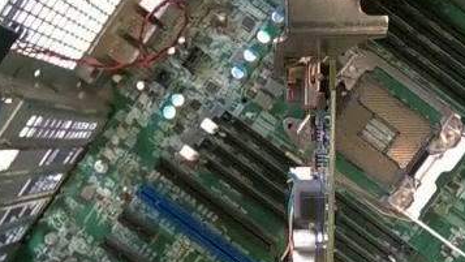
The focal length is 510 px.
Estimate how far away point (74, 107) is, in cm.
27.3
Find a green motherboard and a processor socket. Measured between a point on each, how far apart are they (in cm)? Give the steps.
Green motherboard: pixel (172, 207), depth: about 32.1 cm
Processor socket: pixel (383, 136), depth: about 31.7 cm
Gap across the image: about 13.8 cm
Depth gap = 32.1 - 31.7 = 0.4 cm
Straight-line distance = sqrt(gap across the image^2 + depth gap^2) = sqrt(13.8^2 + 0.4^2) = 13.8 cm
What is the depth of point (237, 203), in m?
0.326
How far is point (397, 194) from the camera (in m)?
0.314
